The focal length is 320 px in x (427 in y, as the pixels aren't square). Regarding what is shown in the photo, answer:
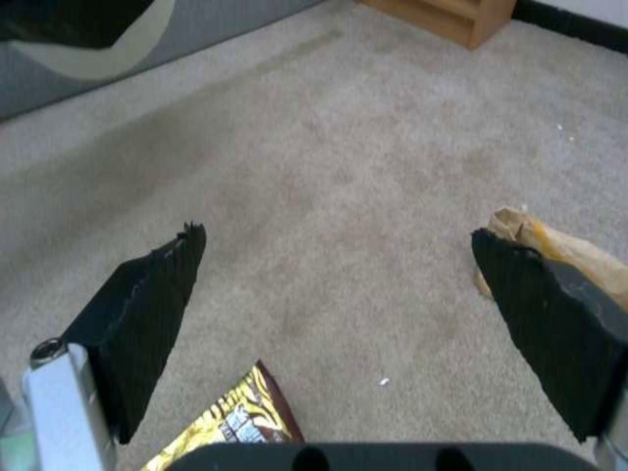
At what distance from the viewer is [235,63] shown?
28.62 inches

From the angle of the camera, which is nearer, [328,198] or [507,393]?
[507,393]

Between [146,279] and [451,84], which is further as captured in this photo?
[451,84]

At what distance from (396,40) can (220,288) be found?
735 mm

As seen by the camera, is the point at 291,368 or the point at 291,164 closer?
the point at 291,368

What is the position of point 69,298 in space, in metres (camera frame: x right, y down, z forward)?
(-0.279, 0.051, 0.358)

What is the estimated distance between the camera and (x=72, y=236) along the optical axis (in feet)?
1.341

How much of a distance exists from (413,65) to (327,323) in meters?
0.609

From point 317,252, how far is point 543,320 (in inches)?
13.32

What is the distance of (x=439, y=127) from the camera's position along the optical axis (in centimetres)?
61.5

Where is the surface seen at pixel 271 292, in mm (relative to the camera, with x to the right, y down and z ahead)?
(-52, 48, 382)

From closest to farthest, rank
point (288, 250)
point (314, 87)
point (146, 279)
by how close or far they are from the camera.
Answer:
point (146, 279)
point (288, 250)
point (314, 87)

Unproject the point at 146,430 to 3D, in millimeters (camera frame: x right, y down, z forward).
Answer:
(-154, 131, 289)

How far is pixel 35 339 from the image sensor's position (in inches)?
12.93

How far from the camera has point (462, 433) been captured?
0.303 meters

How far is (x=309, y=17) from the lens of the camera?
91.8 centimetres

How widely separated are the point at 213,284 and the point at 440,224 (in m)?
0.321

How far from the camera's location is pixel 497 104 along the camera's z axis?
2.237ft

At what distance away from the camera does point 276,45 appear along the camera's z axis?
79.3 cm

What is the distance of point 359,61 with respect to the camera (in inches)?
30.16

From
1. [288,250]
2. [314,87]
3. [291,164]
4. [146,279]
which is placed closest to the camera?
[146,279]

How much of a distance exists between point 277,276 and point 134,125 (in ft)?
1.210

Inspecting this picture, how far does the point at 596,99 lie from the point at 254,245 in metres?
0.818
